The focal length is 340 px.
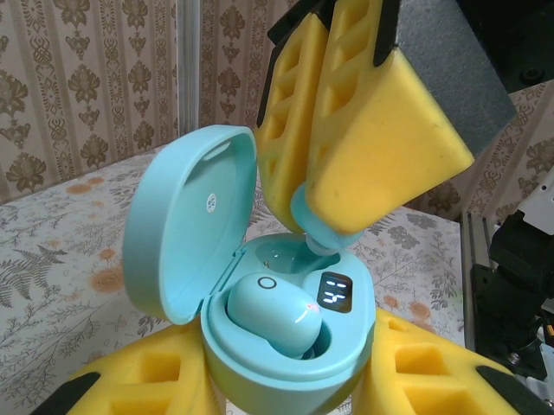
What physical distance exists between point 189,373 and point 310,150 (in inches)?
2.20

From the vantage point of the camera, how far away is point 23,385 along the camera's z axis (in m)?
0.305

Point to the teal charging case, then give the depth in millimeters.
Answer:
(286, 367), 61 millimeters

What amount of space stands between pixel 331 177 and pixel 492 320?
0.479 meters

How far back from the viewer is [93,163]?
2.352 feet

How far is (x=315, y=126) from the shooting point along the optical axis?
0.281 feet

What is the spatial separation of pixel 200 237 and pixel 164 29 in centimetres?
85.3

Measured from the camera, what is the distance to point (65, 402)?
0.054m

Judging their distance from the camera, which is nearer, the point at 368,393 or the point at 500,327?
the point at 368,393

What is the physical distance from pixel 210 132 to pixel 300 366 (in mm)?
50

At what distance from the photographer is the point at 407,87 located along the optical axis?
6.9cm

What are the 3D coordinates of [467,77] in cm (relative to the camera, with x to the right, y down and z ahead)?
(4.5, -3.1, 8.0)

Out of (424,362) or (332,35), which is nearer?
(424,362)

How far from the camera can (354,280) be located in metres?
0.090

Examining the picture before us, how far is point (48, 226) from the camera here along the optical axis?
507 millimetres

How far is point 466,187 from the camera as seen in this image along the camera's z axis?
712 millimetres

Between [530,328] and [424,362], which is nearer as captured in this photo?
[424,362]

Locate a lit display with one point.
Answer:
[336,292]

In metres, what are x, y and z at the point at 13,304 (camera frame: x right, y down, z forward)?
(-0.302, 0.110, 0.378)
